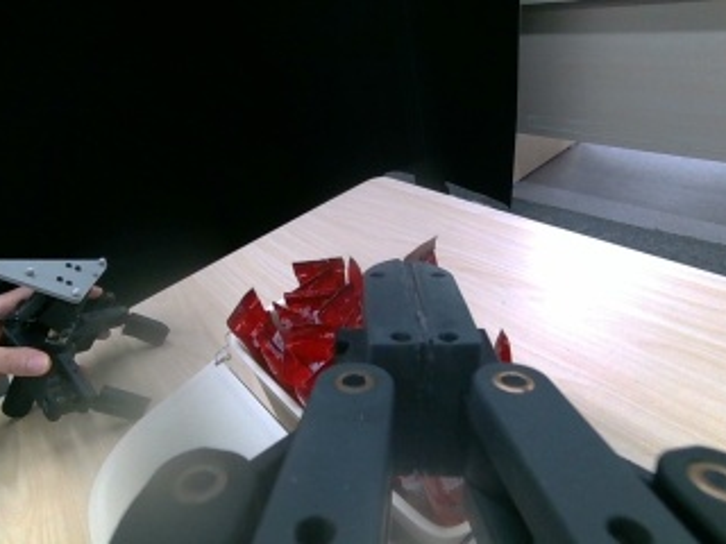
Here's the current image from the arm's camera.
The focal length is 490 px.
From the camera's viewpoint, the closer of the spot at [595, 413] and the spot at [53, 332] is the spot at [595, 413].
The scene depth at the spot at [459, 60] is 54.0 inches.
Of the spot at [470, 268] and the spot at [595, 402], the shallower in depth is the spot at [595, 402].
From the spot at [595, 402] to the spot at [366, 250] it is 11.9 inches.
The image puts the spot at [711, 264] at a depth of 57.5 inches.
